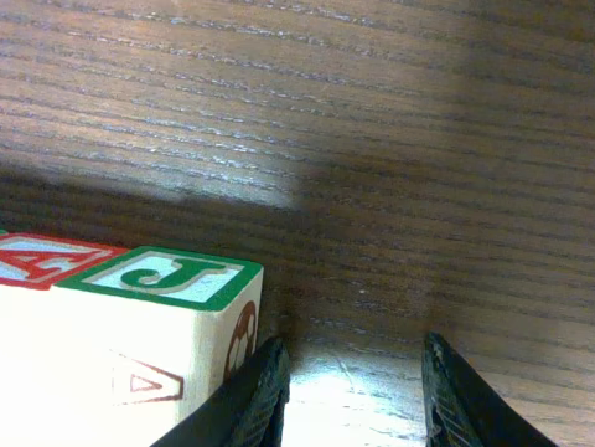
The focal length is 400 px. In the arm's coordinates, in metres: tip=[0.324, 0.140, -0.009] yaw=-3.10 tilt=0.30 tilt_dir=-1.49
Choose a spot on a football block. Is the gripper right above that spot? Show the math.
Football block: at (105, 330)
Going straight down, the gripper lands at: (345, 364)
Offset right in the image ≈ -0.040 m
Offset up in the image ≈ 0.020 m
Image right, in the arm's axes = (cos(yaw), sin(yaw)) = (cos(-3.10), sin(-3.10)) = (-0.999, -0.042)
Image up, in the arm's axes = (-sin(yaw), cos(yaw)) = (0.042, -0.999)
Move = offset right * image right + offset up * image up = -0.040 * (-0.999, -0.042) + 0.020 * (0.042, -0.999) = (0.041, -0.018) m
Target = tip + move = (0.324, 0.140) + (0.041, -0.018) = (0.365, 0.122) m
Length of the move = sqrt(0.041^2 + (-0.018)^2) = 0.045 m
Lined up (within 0.02 m)? 0.045 >= 0.02, so no
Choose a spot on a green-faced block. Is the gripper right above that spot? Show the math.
Green-faced block: at (169, 277)
Going straight down, the gripper lands at: (345, 364)
Offset right in the image ≈ -0.034 m
Offset up in the image ≈ 0.025 m
Image right, in the arm's axes = (cos(yaw), sin(yaw)) = (cos(-3.10), sin(-3.10)) = (-0.999, -0.042)
Image up, in the arm's axes = (-sin(yaw), cos(yaw)) = (0.042, -0.999)
Move = offset right * image right + offset up * image up = -0.034 * (-0.999, -0.042) + 0.025 * (0.042, -0.999) = (0.035, -0.024) m
Target = tip + move = (0.324, 0.140) + (0.035, -0.024) = (0.359, 0.116) m
Length of the move = sqrt(0.035^2 + (-0.024)^2) = 0.042 m
Lined up (within 0.02 m)? 0.042 >= 0.02, so no
